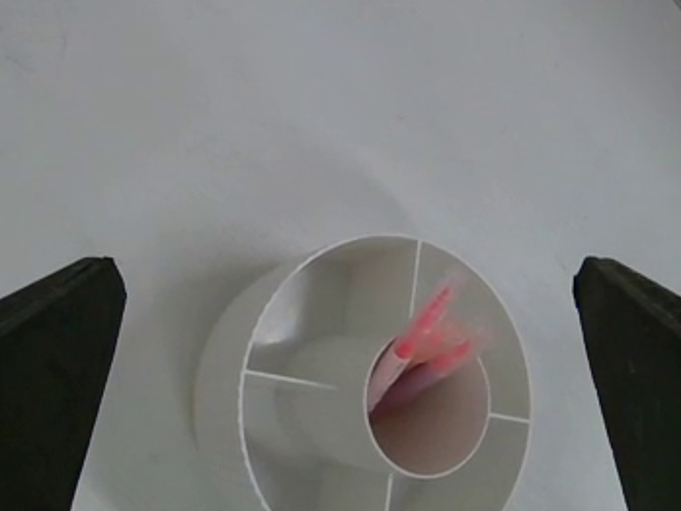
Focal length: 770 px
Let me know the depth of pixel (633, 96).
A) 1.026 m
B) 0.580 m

B) 0.580 m

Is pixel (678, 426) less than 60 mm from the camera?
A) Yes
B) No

B) No

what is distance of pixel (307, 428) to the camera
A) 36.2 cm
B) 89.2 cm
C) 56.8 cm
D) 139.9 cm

A) 36.2 cm

